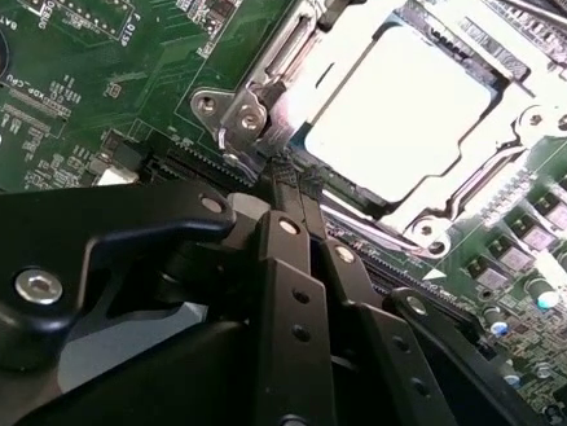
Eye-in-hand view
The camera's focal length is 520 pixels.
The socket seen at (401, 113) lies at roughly 14.9 centimetres from the camera.
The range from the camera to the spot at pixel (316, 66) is 14.3 centimetres.
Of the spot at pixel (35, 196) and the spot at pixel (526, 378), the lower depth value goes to the spot at pixel (35, 196).
